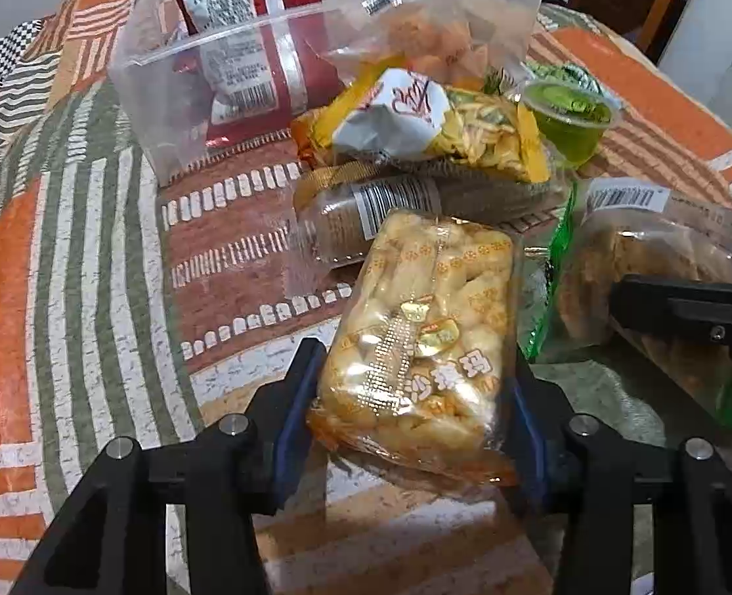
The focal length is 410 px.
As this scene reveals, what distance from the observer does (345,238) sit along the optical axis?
14.7 cm

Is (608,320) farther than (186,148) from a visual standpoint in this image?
No

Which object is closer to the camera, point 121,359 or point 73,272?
point 121,359

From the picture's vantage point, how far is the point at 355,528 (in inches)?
4.45

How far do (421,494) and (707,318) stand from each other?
98mm

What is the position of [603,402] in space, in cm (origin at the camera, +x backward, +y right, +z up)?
(-12.6, 8.5, -4.1)

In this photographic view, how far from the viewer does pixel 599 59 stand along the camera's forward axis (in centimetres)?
25.9

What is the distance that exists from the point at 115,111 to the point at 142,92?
5.41 inches

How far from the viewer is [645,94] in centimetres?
23.8

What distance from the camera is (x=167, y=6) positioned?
223mm

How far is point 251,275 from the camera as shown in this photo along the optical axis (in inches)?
6.45

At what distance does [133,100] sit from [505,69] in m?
0.188

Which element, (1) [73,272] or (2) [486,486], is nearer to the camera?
(2) [486,486]

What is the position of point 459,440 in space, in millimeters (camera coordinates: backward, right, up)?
(-90, 21, -34)

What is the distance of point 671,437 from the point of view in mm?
116

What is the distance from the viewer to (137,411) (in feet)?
0.493

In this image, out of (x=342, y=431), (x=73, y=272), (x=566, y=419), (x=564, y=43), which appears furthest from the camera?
(x=564, y=43)

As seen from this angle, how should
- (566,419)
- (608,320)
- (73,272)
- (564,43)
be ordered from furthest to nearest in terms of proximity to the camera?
(564,43)
(73,272)
(608,320)
(566,419)

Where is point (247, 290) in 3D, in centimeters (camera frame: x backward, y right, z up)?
(-16.1, -4.9, 0.2)

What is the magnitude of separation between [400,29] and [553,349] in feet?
0.518

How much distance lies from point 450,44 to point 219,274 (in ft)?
0.494

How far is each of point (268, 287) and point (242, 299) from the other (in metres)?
0.012

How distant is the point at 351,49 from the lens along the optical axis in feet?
0.568
